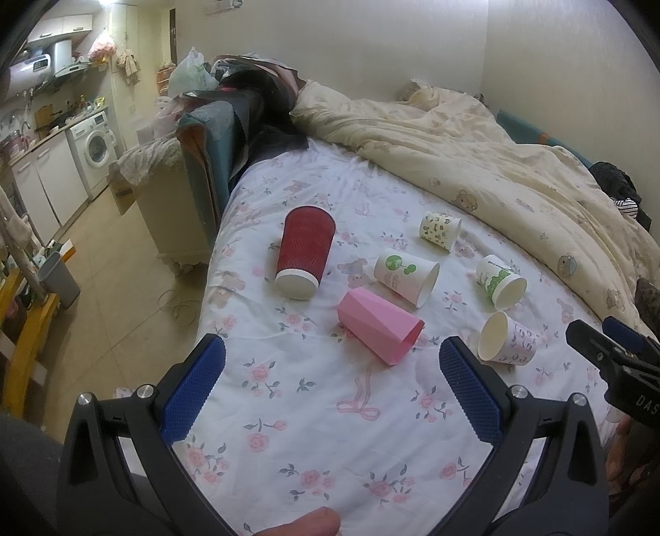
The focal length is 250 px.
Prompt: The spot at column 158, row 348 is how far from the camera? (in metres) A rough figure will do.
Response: 0.73 m

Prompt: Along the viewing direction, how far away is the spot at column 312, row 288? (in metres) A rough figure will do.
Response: 0.33 m

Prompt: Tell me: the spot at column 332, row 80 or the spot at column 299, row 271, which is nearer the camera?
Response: The spot at column 299, row 271

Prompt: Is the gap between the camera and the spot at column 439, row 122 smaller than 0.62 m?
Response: No

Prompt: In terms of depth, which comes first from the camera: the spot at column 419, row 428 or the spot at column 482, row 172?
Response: The spot at column 419, row 428

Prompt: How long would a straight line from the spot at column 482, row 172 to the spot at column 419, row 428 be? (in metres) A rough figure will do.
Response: 0.61 m

